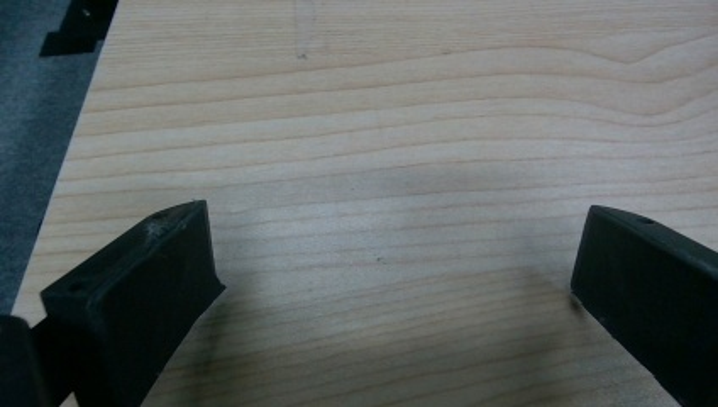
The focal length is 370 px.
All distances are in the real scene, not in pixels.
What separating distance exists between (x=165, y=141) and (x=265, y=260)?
0.186ft

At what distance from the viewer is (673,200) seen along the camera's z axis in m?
0.108

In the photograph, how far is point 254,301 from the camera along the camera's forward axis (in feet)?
0.327

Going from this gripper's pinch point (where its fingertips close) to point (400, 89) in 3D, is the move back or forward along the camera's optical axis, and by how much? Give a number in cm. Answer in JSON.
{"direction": "forward", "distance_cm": 1.8}

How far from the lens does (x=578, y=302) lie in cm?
9.6

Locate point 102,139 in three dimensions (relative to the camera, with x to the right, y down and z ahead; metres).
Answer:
(-0.089, -0.022, 0.126)

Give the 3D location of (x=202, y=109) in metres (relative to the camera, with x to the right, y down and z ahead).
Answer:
(-0.055, -0.033, 0.130)

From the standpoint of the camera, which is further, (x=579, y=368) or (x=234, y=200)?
(x=234, y=200)

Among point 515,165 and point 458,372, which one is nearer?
point 458,372

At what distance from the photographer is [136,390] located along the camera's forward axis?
6.2cm

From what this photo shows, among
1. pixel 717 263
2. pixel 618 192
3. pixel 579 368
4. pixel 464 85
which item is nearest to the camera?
pixel 717 263

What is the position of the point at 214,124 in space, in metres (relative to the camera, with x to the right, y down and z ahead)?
(-0.050, -0.027, 0.126)

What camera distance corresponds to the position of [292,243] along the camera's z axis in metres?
0.106

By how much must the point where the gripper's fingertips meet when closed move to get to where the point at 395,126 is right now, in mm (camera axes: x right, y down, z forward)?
(3, -34, 11)

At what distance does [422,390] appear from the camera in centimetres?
8.8

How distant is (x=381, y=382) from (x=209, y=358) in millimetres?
44

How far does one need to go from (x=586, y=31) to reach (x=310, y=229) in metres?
0.132

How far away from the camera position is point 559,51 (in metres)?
0.137

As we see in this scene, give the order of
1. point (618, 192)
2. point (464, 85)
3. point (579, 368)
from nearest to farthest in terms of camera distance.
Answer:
point (579, 368) < point (618, 192) < point (464, 85)

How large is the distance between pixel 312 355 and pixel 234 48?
0.388 ft

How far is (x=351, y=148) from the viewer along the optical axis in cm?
12.1

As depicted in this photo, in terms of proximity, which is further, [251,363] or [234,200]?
[234,200]

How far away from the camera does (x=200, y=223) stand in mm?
79

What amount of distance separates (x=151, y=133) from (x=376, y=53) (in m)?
0.086

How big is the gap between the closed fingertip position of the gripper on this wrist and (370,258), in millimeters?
14

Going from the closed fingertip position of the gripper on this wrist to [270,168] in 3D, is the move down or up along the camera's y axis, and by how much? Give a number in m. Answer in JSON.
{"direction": "up", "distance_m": 0.019}

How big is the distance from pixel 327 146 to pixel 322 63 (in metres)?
0.039
